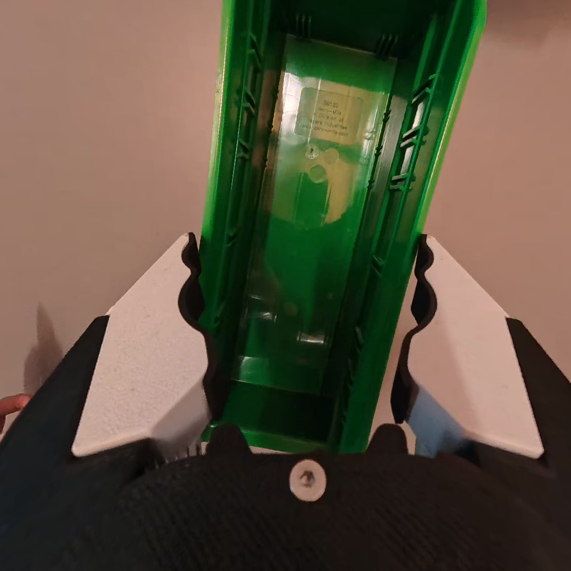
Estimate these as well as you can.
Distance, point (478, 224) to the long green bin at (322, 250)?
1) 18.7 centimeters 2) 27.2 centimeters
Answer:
1
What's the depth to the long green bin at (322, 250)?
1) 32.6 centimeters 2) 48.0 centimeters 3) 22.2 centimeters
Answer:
3
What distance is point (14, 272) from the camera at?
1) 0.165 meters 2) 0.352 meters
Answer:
2
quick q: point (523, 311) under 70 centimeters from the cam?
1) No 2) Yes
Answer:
2
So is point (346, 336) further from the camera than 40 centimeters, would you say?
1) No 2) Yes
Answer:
1
